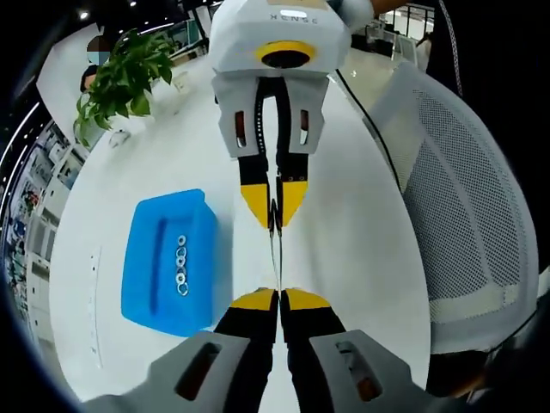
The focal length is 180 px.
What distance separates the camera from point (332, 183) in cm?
24.8

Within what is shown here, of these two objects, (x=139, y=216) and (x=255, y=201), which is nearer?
(x=255, y=201)

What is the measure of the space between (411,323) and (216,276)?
252 mm

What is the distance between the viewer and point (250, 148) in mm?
126

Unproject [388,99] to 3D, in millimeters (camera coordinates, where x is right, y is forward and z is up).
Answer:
(200, 241, 194)

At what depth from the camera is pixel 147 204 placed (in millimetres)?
211

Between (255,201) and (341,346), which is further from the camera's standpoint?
(255,201)

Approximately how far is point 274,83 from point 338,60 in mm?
53

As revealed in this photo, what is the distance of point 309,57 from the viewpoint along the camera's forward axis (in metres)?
0.061

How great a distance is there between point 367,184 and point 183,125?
0.443 meters

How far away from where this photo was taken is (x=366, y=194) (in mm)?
233

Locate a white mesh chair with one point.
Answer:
(464, 215)

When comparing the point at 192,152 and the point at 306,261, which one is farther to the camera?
the point at 192,152

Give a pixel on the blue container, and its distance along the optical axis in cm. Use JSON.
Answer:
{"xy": [155, 284], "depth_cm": 19.8}

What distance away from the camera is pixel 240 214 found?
0.792ft

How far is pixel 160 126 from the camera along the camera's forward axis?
0.421 meters

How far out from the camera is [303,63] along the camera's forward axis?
0.218 ft

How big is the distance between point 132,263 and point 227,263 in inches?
5.38

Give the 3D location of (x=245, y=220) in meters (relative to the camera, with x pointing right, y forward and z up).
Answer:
(-0.043, 0.236, -0.019)
